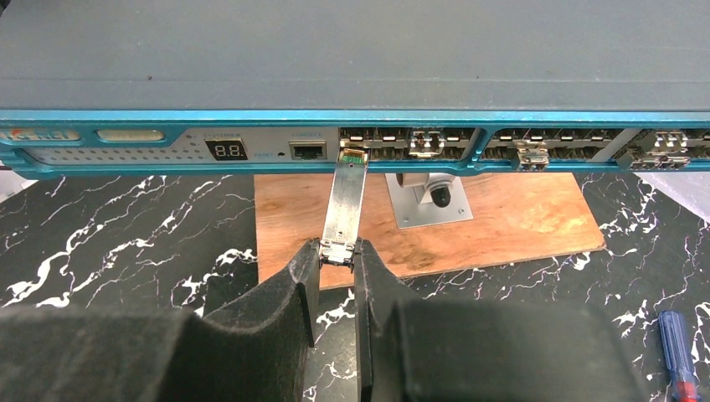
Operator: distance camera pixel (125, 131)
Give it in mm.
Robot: 141 millimetres
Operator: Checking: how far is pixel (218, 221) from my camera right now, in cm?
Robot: 44.8 centimetres
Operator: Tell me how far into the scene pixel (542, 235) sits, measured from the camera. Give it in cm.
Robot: 46.1 centimetres
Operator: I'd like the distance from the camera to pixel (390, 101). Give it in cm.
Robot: 14.4 centimetres
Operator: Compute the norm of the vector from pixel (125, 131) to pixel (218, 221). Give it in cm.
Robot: 32.2 centimetres
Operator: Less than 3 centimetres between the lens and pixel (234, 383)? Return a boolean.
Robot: false
